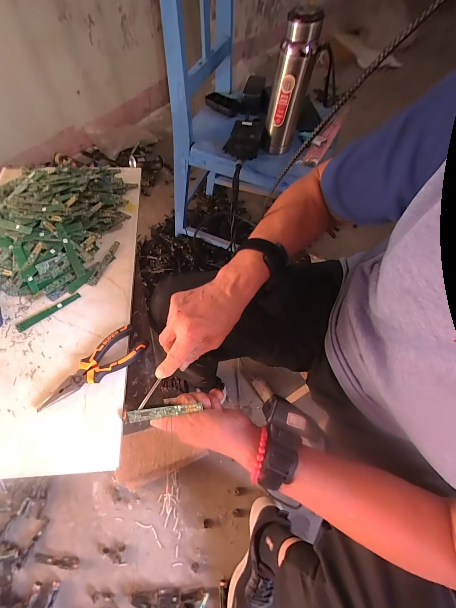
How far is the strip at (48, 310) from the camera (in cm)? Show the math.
Edges: (17, 329), (80, 295)
Real size across the view ≈ 11.4 cm
Size in the image = √((80 − 17)² + (329 − 295)²) = 72 px
Focal length ≈ 260 px
Distance from the camera = focal length × real size ÷ size in the image = 260 × 11.4 ÷ 72 = 41.2 cm
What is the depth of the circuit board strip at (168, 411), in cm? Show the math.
Edges: (123, 419), (203, 406)
Real size across the view ≈ 10.2 cm
Size in the image = √((203 − 123)² + (419 − 406)²) = 81 px
Distance from the camera = focal length × real size ÷ size in the image = 260 × 10.2 ÷ 81 = 32.7 cm
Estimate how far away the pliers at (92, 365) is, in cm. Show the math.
Edges: (37, 411), (147, 344)
Real size across the view ≈ 17.4 cm
Size in the image = √((147 − 37)² + (411 − 344)²) = 129 px
Distance from the camera = focal length × real size ÷ size in the image = 260 × 17.4 ÷ 129 = 35.1 cm
